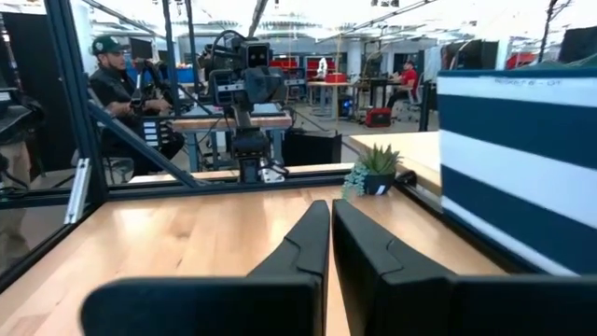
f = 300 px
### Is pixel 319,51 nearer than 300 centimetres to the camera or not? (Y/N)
N

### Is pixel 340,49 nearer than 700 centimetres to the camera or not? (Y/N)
Y

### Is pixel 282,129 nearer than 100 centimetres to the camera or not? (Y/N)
N

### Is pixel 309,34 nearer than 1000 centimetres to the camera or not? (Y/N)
Y

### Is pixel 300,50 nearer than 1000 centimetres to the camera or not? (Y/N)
Y

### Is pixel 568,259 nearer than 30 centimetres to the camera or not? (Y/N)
N

